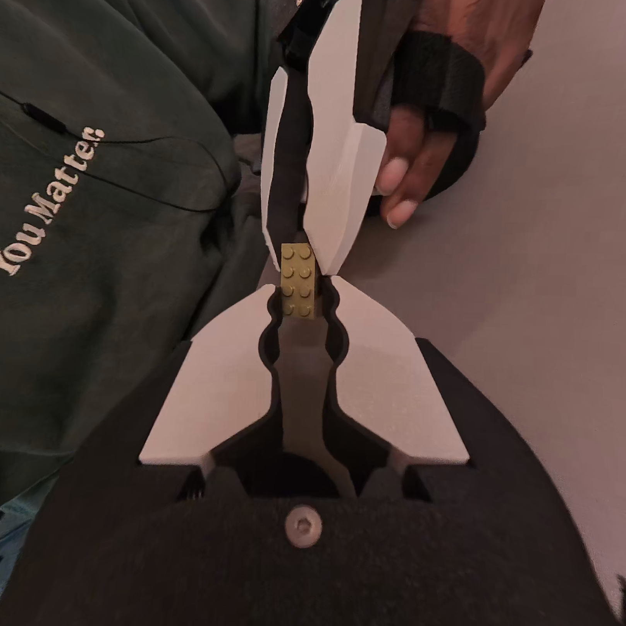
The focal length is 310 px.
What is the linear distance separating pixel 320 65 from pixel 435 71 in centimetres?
3.9

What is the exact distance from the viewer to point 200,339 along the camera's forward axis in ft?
0.308

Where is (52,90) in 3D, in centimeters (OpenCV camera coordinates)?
(-17.9, -15.3, 20.5)

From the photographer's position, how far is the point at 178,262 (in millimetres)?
239

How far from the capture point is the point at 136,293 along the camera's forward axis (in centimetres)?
22.4

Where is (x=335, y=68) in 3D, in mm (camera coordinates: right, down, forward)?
(7, -82, 103)

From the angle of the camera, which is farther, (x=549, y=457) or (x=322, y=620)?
(x=549, y=457)

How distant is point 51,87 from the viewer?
8.07 inches

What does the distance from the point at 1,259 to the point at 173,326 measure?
0.349 feet

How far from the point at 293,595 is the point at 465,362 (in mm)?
141

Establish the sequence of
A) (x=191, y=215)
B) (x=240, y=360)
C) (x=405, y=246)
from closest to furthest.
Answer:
(x=240, y=360), (x=405, y=246), (x=191, y=215)

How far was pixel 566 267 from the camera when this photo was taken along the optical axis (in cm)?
15.4

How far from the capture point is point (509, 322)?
0.514 ft

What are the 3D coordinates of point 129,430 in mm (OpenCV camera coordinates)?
(-40, 26, 67)

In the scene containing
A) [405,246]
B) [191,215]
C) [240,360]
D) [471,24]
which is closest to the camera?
[240,360]

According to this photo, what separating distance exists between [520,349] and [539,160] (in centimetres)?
11.5

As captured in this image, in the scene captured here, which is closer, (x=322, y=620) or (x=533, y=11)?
(x=322, y=620)

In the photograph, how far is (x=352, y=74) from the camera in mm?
97

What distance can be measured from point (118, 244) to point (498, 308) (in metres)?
0.250

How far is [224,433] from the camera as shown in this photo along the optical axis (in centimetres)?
6.8

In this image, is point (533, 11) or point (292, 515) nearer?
point (292, 515)

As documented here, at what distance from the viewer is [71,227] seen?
20.8 cm

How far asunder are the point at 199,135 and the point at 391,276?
21.1cm
